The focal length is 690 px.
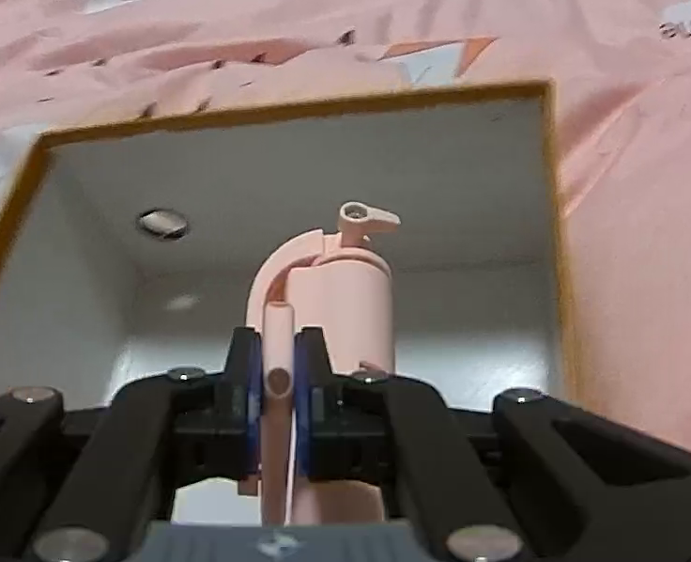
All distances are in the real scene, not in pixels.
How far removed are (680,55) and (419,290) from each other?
0.978 ft

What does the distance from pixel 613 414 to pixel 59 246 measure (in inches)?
9.70

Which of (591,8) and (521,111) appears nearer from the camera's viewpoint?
(521,111)

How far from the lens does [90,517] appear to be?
64mm

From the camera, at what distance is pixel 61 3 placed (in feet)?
1.980

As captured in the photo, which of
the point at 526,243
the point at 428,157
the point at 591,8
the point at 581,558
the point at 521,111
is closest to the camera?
the point at 581,558

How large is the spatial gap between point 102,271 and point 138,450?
0.271m

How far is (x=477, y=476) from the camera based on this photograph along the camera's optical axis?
0.075m

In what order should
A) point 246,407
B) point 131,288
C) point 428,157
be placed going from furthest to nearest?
point 131,288, point 428,157, point 246,407

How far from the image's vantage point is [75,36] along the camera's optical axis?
1.795 feet

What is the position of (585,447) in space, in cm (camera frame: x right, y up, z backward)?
(3.0, -2.2, -8.4)

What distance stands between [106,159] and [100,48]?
288 mm

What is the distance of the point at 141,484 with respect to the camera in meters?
0.072

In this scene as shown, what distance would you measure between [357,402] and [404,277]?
0.240m

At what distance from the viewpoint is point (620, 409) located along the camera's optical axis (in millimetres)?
262

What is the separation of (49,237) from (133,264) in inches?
2.78

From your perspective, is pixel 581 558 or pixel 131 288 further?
pixel 131 288

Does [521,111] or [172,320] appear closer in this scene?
[521,111]

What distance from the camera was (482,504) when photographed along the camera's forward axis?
0.226 ft

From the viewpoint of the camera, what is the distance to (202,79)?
0.456m

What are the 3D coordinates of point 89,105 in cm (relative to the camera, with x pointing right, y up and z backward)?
(-16.8, 11.3, -43.2)

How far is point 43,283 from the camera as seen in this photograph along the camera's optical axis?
29.1 centimetres

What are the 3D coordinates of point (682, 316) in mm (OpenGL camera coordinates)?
(138, -18, -267)
